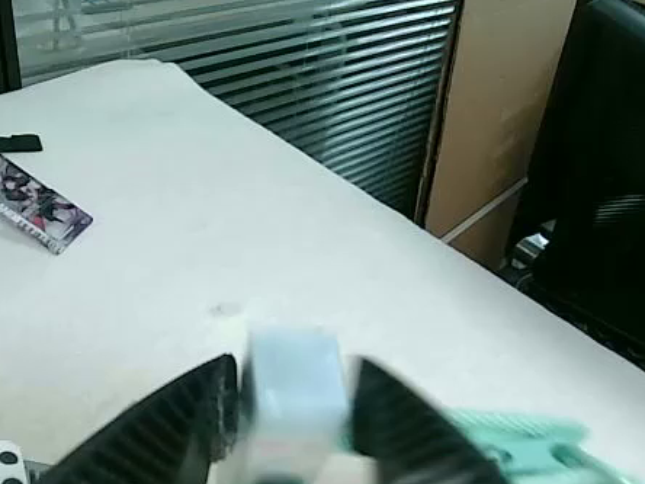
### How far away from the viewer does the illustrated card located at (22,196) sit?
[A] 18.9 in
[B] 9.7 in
A

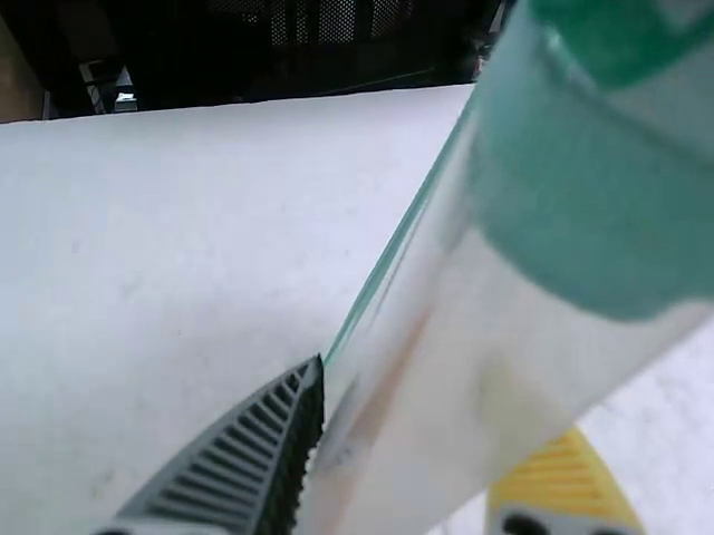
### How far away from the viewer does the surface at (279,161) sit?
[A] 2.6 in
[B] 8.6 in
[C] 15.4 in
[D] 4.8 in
C

